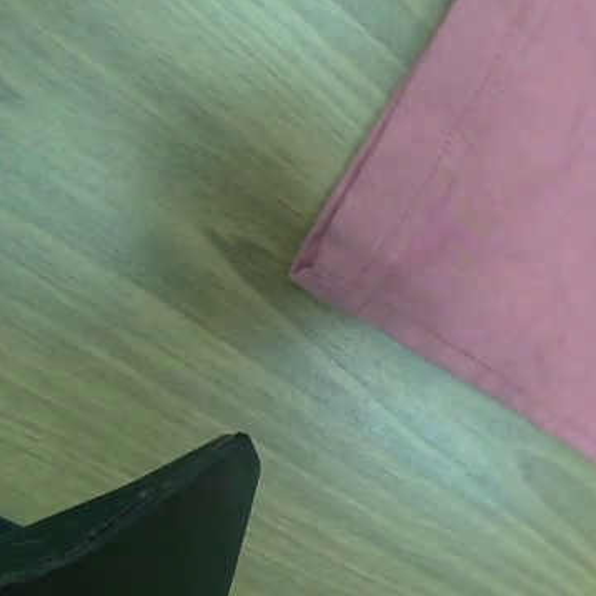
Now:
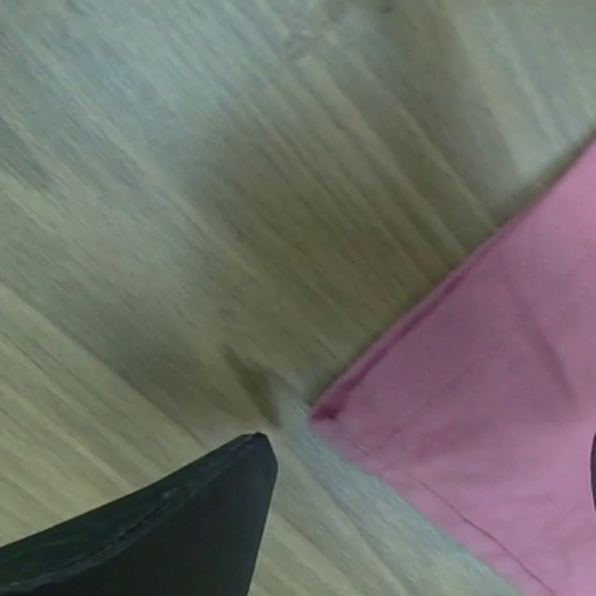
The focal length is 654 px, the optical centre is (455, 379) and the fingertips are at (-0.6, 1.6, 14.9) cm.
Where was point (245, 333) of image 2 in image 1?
[219, 210]
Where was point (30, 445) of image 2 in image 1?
[53, 359]
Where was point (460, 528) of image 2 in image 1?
[442, 352]
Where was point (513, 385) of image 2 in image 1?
[455, 205]
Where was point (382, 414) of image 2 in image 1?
[351, 255]
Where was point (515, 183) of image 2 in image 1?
[413, 25]
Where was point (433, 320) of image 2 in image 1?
[374, 162]
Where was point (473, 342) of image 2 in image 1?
[413, 174]
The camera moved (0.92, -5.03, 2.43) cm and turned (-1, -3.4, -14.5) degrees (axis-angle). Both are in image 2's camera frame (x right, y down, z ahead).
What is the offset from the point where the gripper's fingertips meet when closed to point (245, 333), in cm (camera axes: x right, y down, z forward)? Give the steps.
In image 1: (219, 210)
Lens distortion: small
With the camera's turn undone = (219, 210) rotated by (1, 3.4, 14.5) degrees = (311, 153)
Shift in y = 153 - 333 = -180 px
Pixels from centre = 153 - 379 = -226 px
Depth = (focal length × move down - pixels from centre × move ahead) / shift = (654 × (-5.03) - (-226) × 2.43) / (-180) = (-3289.62 - (-549.18)) / (-180) = -2740.44 / (-180) = 15.2 cm
Right of the camera = (x - centre x) × depth / focal length = (245 - 455) × 15.2 / 654 = -4.9 cm
Down from the camera = (y - centre y) × depth / focal length = (333 - 379) × 15.2 / 654 = -1.1 cm
From the fingertips = (right, down, depth) - fingertips = (-4.9, -1.1, 15.2) - (-0.6, 1.6, 14.9) = (-4.3, -2.7, 0.3) cm
Between the fingers? no
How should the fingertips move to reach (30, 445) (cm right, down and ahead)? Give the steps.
In image 1: (53, 359)
Lens distortion: small
With the camera's turn undone = (53, 359) rotated by (1, 3.4, 14.5) degrees = (122, 256)
Shift in y = 256 - 445 = -189 px
Pixels from centre = 256 - 379 = -123 px
Depth = (focal length × move down - pixels from centre × move ahead) / shift = (654 × (-5.03) - (-123) × 2.43) / (-189) = (-3289.62 - (-298.89)) / (-189) = -2990.73 / (-189) = 15.8 cm
Right of the camera = (x - centre x) × depth / focal length = (30 - 455) × 15.8 / 654 = -10.3 cm
Down from the camera = (y - centre y) × depth / focal length = (445 - 379) × 15.8 / 654 = 1.6 cm
From the fingertips = (right, down, depth) - fingertips = (-10.3, 1.6, 15.8) - (-0.6, 1.6, 14.9) = (-9.7, 0.0, 0.9) cm
Between the fingers? no
